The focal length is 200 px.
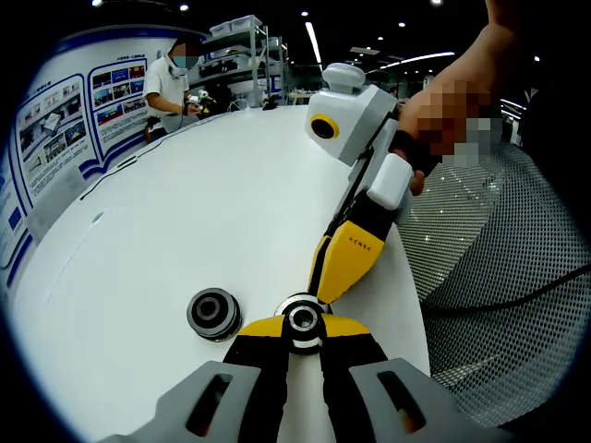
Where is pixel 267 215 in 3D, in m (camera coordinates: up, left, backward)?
(0.014, 0.041, -0.243)

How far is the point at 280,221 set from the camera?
0.233 meters

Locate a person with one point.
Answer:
[171,77]

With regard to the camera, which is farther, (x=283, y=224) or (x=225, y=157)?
(x=225, y=157)

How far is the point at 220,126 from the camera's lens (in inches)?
33.07

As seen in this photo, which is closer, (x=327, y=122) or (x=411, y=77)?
(x=327, y=122)

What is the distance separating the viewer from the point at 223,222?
23.5cm

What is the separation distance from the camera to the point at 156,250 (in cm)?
19.8

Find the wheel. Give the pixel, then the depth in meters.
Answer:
[303, 317], 0.124 meters

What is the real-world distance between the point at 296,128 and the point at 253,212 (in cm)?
50.2

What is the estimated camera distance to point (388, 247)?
19.2 centimetres

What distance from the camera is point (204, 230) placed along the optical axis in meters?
0.226

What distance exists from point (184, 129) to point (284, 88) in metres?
2.809

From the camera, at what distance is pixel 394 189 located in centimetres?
10.1

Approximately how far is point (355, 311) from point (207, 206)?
0.242m

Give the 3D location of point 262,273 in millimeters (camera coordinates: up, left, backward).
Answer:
(-44, 35, -175)

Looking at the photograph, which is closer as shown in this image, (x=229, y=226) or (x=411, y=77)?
(x=229, y=226)

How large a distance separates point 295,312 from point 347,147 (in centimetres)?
13.2

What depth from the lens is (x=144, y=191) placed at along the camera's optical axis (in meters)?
0.337
